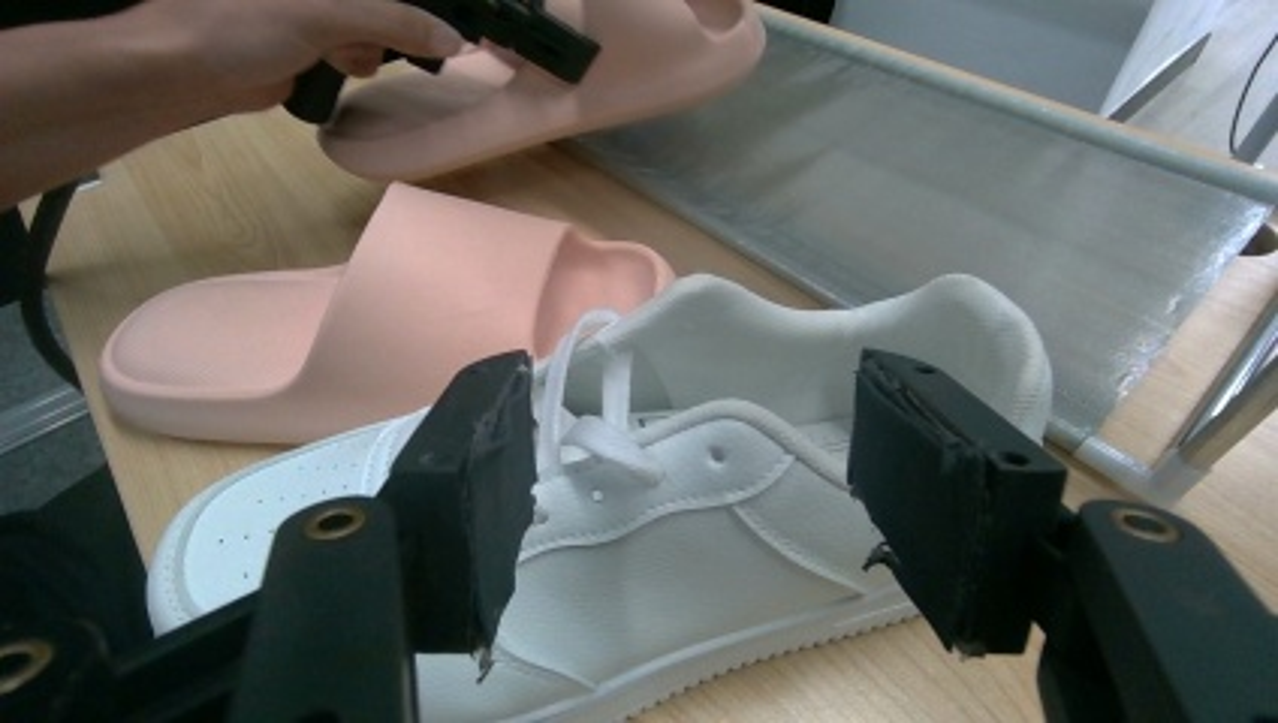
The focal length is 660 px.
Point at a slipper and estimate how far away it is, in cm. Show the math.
Location: (278, 356)
Endpoints: (119, 415), (570, 228)
Apparent size = √((570 - 119)² + (415 - 228)²) = 488 px
True size ≈ 21.5 cm
Depth = focal length × true size / apparent size = 660 × 21.5 / 488 = 29.1 cm
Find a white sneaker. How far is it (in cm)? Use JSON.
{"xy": [703, 537], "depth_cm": 16.2}
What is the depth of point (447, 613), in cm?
7.4
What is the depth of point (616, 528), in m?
0.163
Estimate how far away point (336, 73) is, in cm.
32.3
